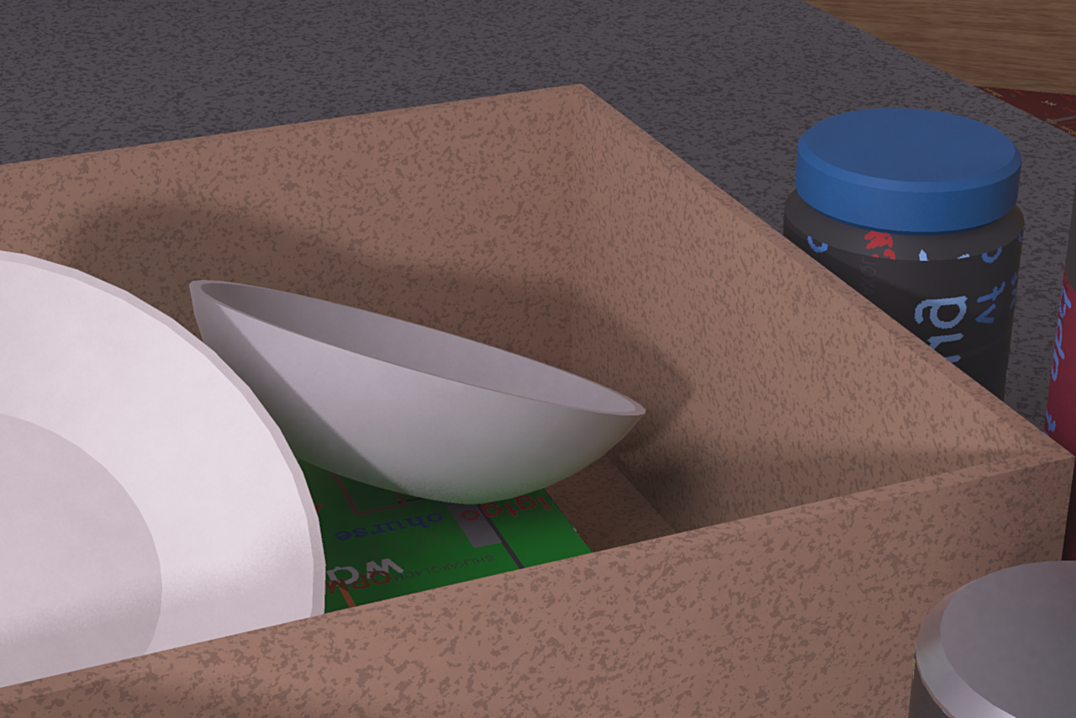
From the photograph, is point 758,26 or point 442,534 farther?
point 758,26

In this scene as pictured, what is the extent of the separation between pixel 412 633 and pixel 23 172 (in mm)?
257

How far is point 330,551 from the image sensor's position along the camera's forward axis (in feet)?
1.819

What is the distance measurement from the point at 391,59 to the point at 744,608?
670mm

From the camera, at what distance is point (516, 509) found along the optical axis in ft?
1.883

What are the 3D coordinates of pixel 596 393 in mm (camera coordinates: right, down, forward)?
(17, 10, 596)

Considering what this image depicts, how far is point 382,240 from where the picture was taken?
25.17 inches

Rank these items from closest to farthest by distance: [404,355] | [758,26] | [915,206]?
[915,206] → [404,355] → [758,26]

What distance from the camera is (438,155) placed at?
0.634 meters

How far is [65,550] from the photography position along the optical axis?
18.40 inches

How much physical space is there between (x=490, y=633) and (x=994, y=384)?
219mm

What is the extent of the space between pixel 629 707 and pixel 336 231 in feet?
0.839

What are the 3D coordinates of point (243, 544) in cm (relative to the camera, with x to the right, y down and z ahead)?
(-6.9, 4.3, 47.9)

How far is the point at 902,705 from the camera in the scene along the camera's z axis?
0.447 m

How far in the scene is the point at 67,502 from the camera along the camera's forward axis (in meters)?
0.475

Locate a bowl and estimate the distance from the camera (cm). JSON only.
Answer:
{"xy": [405, 405], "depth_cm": 50.5}

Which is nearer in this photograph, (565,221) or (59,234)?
(59,234)

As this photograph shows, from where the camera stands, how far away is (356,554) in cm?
55.3
